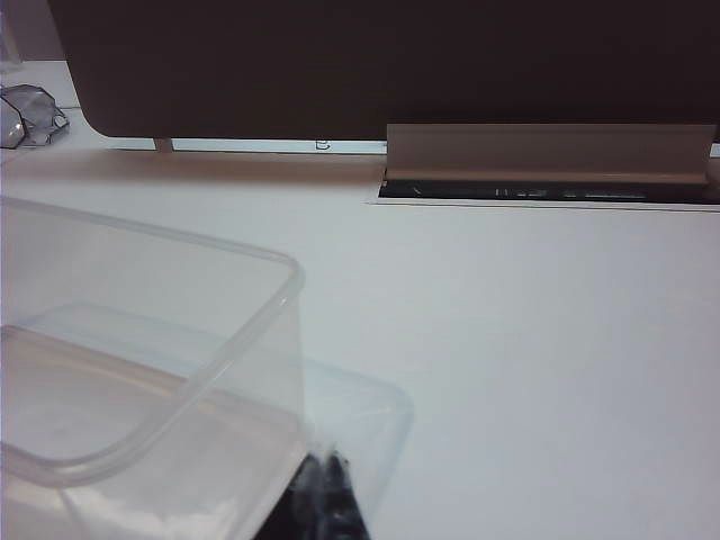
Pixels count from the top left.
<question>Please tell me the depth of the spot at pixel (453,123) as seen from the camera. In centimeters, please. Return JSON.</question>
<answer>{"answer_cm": 58.7}</answer>
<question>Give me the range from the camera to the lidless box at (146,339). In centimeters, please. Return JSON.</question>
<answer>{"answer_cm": 36.4}</answer>
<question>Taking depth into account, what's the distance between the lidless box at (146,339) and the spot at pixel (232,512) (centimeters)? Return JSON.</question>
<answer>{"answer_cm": 16.0}</answer>
